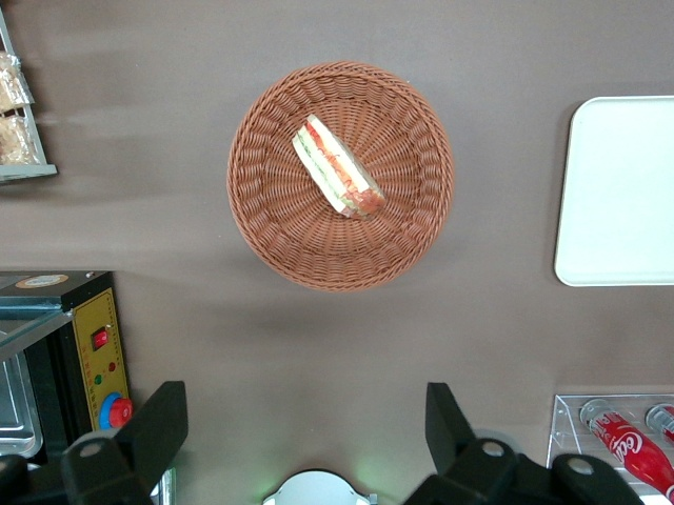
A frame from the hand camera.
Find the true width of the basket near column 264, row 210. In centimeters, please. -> 29.1 cm
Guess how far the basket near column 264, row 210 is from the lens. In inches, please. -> 22.8 in
